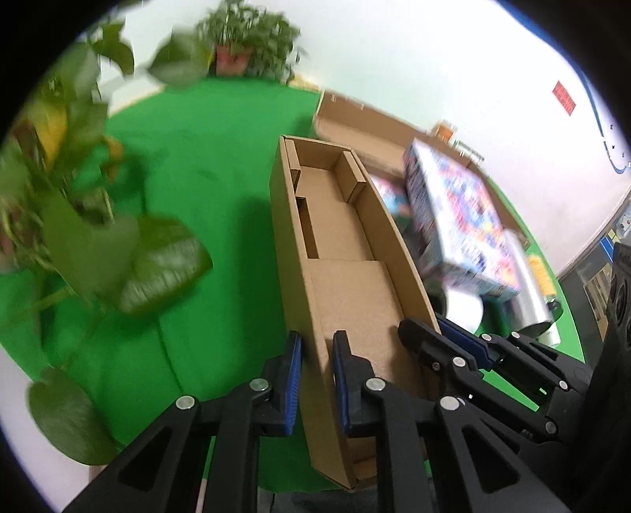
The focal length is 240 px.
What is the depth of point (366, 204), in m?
0.21
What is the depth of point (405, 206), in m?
0.27
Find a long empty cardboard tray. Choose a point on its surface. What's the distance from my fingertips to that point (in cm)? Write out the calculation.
Where the fingertips would meet: at (316, 334), depth ≈ 13.1 cm
Long empty cardboard tray: at (347, 253), depth ≈ 19.2 cm
Ahead = object depth − fingertip depth = 19.2 − 13.1 = 6.1 cm
Right of the fingertips ≈ 2.4 cm
Down from the fingertips ≈ -5.0 cm
Distance = √(ahead² + right² + down²) = √(6.1² + 2.4² + (-5.0)²) = 8.2 cm
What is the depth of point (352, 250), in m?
0.20
